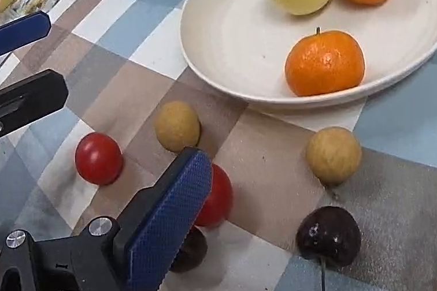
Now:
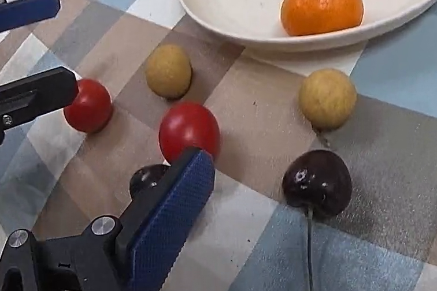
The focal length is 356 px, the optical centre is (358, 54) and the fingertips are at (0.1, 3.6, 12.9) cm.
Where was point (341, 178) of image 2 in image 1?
[350, 230]
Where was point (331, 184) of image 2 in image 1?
[341, 237]
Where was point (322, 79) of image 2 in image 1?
[329, 139]
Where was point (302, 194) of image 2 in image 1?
[315, 249]
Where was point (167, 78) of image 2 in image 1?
[177, 136]
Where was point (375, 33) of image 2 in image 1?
[377, 89]
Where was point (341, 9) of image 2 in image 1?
[343, 69]
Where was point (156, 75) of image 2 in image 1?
[166, 133]
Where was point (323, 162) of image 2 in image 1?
[333, 217]
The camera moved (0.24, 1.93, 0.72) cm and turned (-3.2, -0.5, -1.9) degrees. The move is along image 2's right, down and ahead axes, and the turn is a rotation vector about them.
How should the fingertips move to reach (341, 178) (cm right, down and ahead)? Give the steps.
In image 1: (350, 230)
Lens distortion: too large to triangulate
Depth by eye ≈ 13.6 cm
Right of the camera ≈ -0.6 cm
Down from the camera ≈ 5.0 cm
Offset = (right, down, depth) - fingertips = (-0.6, 5.0, 13.6) - (0.1, 3.6, 12.9) = (-0.7, 1.4, 0.7) cm
Would the fingertips close on that exact spot? maybe
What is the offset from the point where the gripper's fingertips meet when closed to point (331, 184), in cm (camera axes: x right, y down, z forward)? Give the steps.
In image 1: (341, 237)
Lens distortion: too large to triangulate
Depth by eye ≈ 13.3 cm
Right of the camera ≈ -1.0 cm
Down from the camera ≈ 5.1 cm
Offset = (right, down, depth) - fingertips = (-1.0, 5.1, 13.3) - (0.1, 3.6, 12.9) = (-1.1, 1.5, 0.4) cm
Would the fingertips close on that exact spot? maybe
